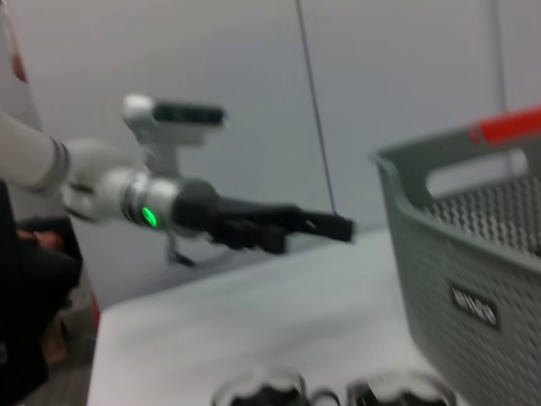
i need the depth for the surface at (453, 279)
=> 40.6 cm
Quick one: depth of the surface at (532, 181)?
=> 57.9 cm
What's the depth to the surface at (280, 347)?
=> 60.8 cm
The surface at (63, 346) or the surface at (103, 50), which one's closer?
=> The surface at (103, 50)
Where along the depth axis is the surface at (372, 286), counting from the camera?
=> 70.5 cm
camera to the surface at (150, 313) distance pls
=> 78.2 cm
